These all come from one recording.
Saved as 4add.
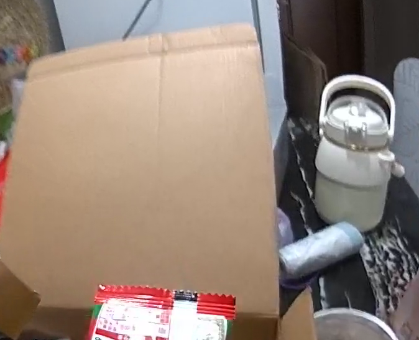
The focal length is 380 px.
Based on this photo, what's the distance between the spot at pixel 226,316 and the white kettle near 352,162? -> I'd say 33.9 cm.
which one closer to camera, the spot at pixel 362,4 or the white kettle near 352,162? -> Should be the white kettle near 352,162.
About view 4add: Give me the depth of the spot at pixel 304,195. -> It's 56.9 cm away.
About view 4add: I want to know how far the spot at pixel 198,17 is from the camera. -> It's 83.4 cm away.
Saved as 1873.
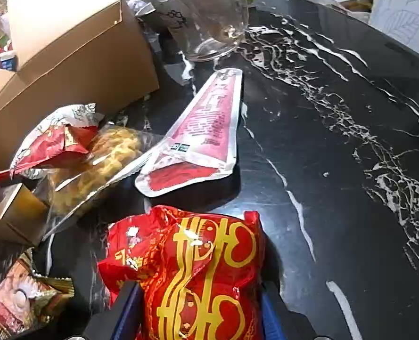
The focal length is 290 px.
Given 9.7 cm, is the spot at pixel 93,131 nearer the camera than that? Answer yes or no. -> No
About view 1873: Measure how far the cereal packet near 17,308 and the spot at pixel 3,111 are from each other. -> They're about 22.1 cm apart.
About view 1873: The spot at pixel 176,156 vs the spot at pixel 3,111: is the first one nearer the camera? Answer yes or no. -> Yes
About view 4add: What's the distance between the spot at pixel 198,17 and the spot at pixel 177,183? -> The distance is about 65.7 cm.
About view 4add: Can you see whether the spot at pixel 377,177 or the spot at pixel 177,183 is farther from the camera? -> The spot at pixel 377,177 is the more distant one.
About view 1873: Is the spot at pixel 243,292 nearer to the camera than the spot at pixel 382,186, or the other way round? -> The spot at pixel 243,292 is nearer.
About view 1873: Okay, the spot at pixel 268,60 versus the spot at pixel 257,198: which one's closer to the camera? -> The closer one is the spot at pixel 257,198.
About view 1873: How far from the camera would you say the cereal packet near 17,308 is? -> It's 13.2 cm away.
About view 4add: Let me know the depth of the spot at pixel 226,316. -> It's about 14.1 cm away.
